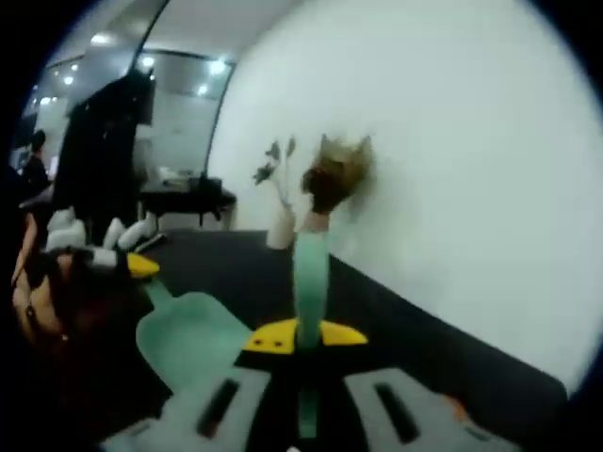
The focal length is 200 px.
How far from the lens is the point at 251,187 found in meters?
1.084

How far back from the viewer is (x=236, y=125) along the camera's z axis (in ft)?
4.384

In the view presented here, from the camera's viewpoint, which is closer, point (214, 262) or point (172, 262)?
point (172, 262)

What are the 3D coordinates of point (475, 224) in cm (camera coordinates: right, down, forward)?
(34.5, -0.6, 30.6)

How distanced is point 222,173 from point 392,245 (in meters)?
1.507

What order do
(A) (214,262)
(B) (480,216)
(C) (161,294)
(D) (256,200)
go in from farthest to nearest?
(D) (256,200), (A) (214,262), (B) (480,216), (C) (161,294)

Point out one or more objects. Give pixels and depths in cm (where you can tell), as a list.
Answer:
- green dustpan (193, 342): 17.4 cm
- green broom handle (309, 273)
- black tabletop (245, 265): 43.4 cm

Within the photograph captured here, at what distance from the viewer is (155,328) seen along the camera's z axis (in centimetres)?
15.0

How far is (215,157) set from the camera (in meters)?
1.760

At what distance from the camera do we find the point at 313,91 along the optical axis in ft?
2.225

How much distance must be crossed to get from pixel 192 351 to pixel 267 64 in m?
1.585

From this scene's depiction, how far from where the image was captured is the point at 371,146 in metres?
0.500

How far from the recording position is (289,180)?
0.800m

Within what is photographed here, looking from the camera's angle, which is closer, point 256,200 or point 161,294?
point 161,294

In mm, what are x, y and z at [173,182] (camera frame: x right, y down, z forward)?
(-961, -322, 1136)

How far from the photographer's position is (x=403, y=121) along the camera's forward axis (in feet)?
1.372

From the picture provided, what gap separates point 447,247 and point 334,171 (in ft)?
1.044

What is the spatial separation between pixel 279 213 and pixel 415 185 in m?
0.369
